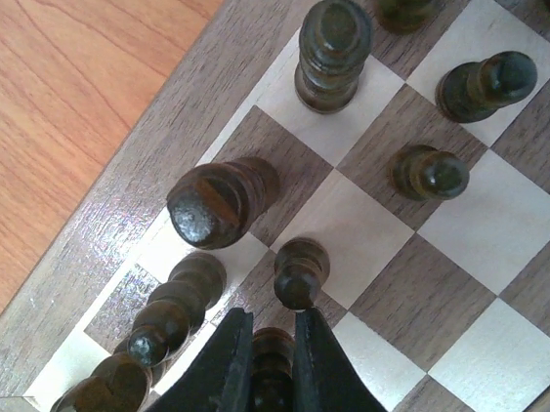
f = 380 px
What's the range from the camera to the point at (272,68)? 10.9 centimetres
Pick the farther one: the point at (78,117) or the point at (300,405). the point at (78,117)
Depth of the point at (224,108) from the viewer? 11.2 centimetres
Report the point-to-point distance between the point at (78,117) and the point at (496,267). 15.0 centimetres
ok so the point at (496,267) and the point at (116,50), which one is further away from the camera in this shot the point at (116,50)
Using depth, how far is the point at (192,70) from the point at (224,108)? 1.5 centimetres
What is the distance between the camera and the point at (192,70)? 11.1 centimetres
